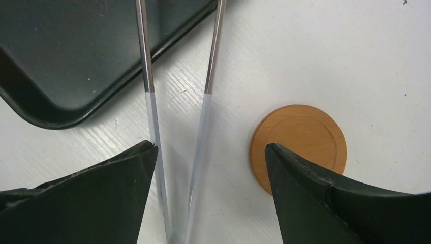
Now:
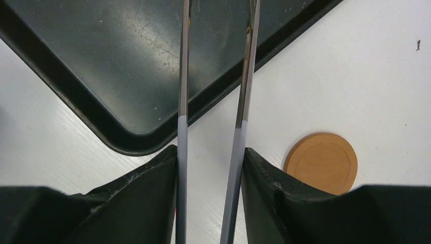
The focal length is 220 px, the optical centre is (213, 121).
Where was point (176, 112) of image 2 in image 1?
[113, 83]
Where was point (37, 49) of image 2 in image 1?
out of view
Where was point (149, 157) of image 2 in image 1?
[82, 138]
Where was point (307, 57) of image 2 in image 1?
[265, 16]
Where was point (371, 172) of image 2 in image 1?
[368, 155]
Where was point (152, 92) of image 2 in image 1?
[85, 61]
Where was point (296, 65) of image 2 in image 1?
[252, 26]
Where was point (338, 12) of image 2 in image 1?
out of view
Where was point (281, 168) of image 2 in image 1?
[247, 151]
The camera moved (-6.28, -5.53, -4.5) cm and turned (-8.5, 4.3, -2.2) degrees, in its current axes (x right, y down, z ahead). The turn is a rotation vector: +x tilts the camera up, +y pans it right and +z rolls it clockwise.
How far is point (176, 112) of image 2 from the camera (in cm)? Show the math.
Same point in image 1: (113, 83)
Lens distortion: small
With the camera's turn undone = (113, 83) rotated by (8.5, -4.3, 2.2) degrees = (90, 41)
Disparity in x = 90 - 176 = -86 px
Pixels from centre = 90 - 213 = -123 px
Depth = (focal length * move right - pixels from centre * move ahead) / disparity = (220 * (-6.28) - (-123) * (-4.5)) / (-86) = (-1381.6 - 553.5) / (-86) = -1935.1 / (-86) = 22.5 cm
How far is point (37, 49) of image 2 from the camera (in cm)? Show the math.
Same point in image 1: out of view, so can't triangulate
Estimated depth ~ 19.1 cm
